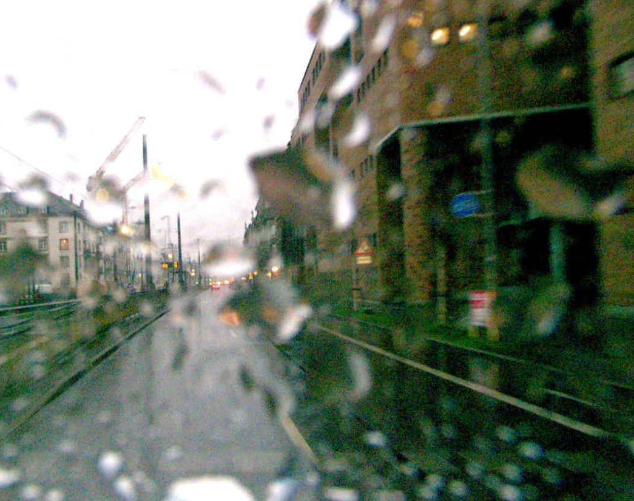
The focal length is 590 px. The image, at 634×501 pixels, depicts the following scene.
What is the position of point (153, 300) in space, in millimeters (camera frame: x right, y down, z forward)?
(-8666, 2535, 29402)

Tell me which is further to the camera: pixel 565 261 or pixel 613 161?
pixel 565 261

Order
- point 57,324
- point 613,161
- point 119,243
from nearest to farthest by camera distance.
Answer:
point 57,324 → point 119,243 → point 613,161

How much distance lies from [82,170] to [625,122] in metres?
16.4

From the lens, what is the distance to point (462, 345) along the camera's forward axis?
14.9 metres

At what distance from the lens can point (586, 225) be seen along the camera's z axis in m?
32.3

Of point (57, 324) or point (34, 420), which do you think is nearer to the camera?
point (34, 420)

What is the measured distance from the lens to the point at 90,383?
8.88m

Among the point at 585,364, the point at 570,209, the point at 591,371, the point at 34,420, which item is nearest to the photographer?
the point at 34,420

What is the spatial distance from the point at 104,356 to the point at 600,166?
16727 mm

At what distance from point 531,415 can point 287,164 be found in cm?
6914

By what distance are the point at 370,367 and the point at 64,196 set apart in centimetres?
1521

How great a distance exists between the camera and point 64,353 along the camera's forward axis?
34.1 feet

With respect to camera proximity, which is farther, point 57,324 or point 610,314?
point 610,314

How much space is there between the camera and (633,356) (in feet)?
41.1

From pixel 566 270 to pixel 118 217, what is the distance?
1871cm

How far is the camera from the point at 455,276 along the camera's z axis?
3341cm

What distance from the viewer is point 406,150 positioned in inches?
1176

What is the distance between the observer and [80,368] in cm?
983

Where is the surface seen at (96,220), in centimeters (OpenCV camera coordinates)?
(-745, -102, 1863)

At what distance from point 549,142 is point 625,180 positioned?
7.78m

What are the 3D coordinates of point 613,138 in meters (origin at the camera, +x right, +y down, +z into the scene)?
(8.31, -3.21, 20.14)

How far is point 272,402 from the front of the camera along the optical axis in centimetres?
768
